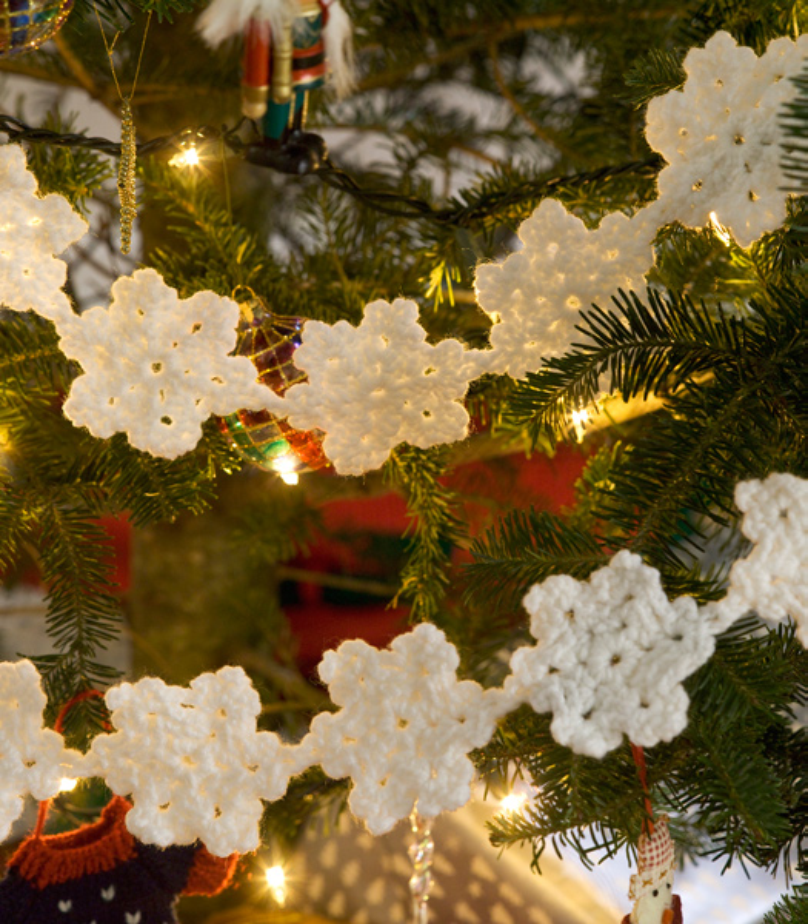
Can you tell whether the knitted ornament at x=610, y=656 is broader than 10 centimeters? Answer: Nope.
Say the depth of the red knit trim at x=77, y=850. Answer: It's roughly 64.3 centimeters from the lens.
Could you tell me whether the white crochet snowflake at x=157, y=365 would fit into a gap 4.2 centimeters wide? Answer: Nope.
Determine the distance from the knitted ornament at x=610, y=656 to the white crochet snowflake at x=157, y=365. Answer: Approximately 22.1 centimeters.
